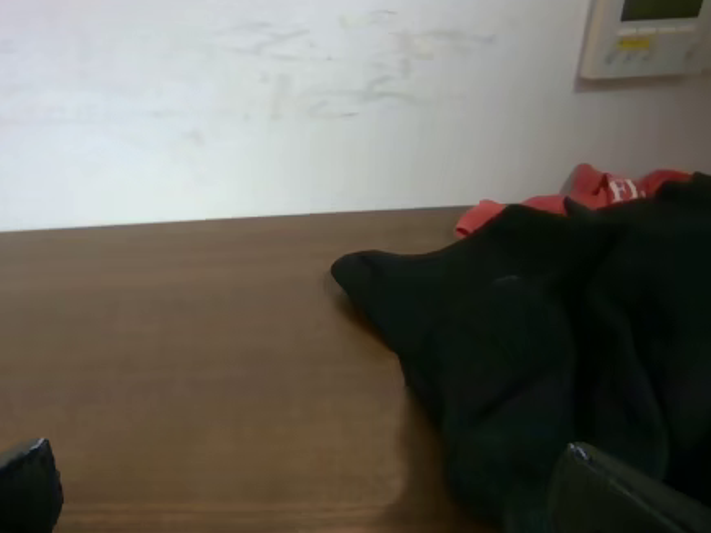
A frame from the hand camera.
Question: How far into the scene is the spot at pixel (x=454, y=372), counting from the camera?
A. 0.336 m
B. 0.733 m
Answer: A

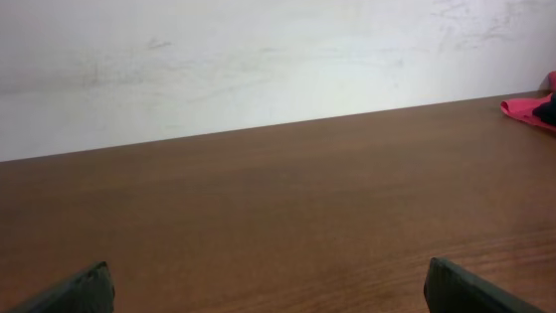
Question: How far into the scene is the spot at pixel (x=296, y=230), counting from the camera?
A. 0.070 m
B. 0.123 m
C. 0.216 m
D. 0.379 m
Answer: D

